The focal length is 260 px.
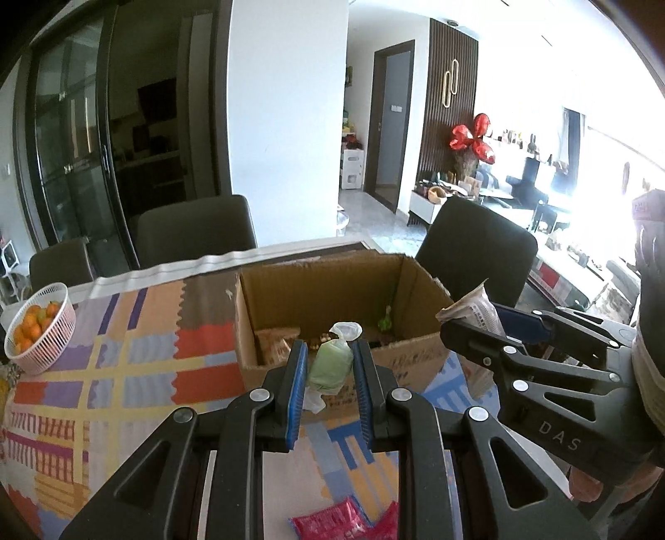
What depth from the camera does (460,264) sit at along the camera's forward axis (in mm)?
718

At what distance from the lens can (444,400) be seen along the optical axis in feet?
1.027

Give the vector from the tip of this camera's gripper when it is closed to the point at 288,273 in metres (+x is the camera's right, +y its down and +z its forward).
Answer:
(-0.049, -0.046, 0.178)

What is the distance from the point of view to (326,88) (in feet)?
3.303

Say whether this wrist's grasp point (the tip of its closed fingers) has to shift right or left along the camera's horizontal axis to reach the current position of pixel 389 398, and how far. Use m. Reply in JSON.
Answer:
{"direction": "right", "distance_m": 0.020}

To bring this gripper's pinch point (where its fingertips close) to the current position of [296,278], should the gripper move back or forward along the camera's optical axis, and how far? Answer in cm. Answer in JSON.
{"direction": "forward", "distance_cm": 18.5}

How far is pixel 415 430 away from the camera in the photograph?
6.1cm

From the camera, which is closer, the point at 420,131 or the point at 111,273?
the point at 111,273

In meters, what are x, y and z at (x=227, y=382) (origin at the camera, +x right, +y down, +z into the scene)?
(-0.147, 0.143, 0.326)

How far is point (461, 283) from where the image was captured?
0.719 meters

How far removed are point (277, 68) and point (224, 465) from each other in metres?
1.360

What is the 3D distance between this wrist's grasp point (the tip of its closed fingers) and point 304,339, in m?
0.265

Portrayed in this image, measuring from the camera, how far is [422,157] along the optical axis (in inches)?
85.13

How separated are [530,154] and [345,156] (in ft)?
8.473

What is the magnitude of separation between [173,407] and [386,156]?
11.583ft

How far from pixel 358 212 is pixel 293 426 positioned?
2.870 m

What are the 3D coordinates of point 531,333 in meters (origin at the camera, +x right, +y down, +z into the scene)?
(0.122, 0.031, 0.117)

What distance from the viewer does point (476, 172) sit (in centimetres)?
230.5

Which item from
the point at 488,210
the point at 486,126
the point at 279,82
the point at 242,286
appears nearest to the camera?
the point at 242,286

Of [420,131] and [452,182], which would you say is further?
[452,182]

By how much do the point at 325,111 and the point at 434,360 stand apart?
127.1 cm

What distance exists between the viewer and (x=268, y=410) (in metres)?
0.075

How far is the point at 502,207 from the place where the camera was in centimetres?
244.5

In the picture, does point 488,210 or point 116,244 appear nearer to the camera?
point 488,210

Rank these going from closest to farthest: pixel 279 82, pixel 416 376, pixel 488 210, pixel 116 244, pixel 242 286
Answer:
pixel 416 376 → pixel 242 286 → pixel 488 210 → pixel 279 82 → pixel 116 244

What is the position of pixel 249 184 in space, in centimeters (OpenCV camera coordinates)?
(-41.0, -50.4, 120.0)

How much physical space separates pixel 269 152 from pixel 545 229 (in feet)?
12.431
